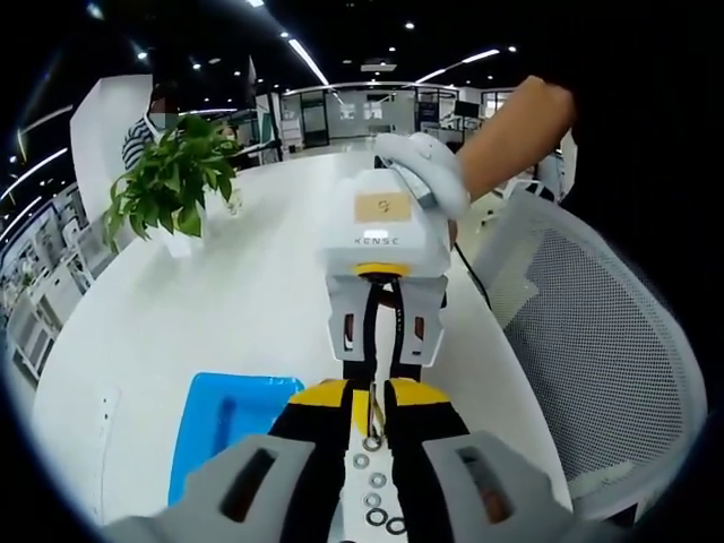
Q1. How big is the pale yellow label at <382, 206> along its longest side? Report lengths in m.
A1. 0.024 metres

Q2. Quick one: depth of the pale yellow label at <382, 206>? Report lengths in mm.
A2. 104 millimetres

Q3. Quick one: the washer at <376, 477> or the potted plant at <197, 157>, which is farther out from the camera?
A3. The potted plant

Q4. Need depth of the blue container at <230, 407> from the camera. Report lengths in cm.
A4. 20.1 centimetres

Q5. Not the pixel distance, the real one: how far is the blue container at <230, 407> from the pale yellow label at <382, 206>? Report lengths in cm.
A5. 25.7 centimetres

